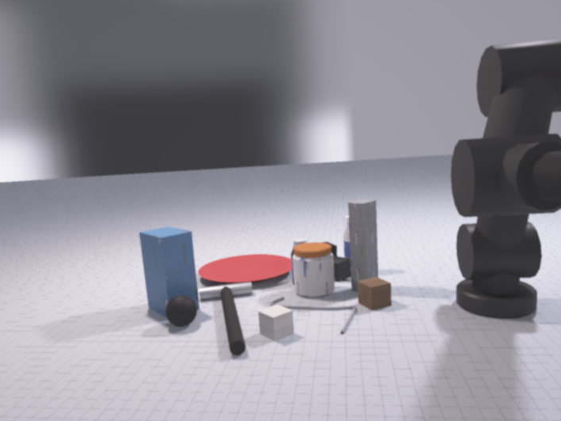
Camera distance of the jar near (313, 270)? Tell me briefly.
The estimated depth of the jar near (313, 270) from the camera is 35.9 in.
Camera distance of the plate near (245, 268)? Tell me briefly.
The estimated depth of the plate near (245, 268) from the camera is 45.6 in.
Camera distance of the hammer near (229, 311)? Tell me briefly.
The estimated depth of the hammer near (229, 311) from the camera is 32.1 in.
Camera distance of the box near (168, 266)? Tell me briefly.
The estimated depth of the box near (168, 266) from the camera is 33.5 in.
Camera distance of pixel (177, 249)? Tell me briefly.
The estimated depth of pixel (177, 249) from the camera is 33.9 in.
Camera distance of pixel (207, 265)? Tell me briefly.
The estimated depth of pixel (207, 265) from the camera is 45.4 in.
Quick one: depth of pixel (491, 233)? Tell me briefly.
The distance between the lens and pixel (491, 233) is 30.1 in.
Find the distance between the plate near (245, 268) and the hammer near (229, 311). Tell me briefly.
As the crow flies, the plate near (245, 268) to the hammer near (229, 311) is 13.6 in.
